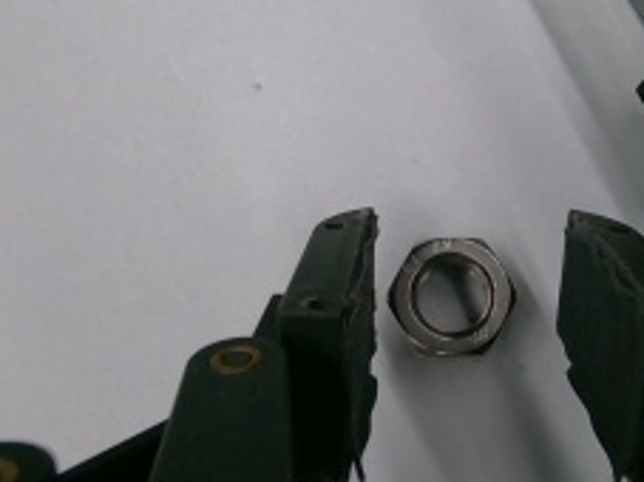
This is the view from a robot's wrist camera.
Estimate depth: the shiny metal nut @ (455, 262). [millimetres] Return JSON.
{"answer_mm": 120}
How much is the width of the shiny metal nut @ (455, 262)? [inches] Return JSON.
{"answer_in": 0.8}
